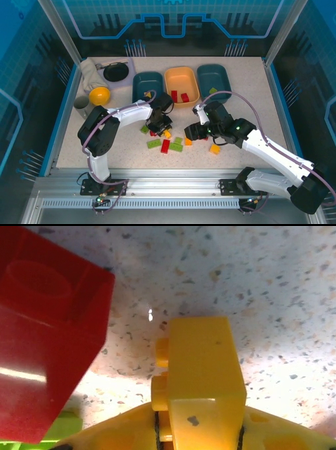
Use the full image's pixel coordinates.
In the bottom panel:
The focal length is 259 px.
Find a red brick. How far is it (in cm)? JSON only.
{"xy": [40, 357], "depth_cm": 4.9}
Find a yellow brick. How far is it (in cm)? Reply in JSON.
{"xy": [199, 370], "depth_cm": 7.0}
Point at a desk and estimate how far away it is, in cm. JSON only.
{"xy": [302, 264], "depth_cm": 8.5}
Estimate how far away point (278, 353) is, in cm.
10.8
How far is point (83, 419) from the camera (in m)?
0.11
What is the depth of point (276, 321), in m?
0.10
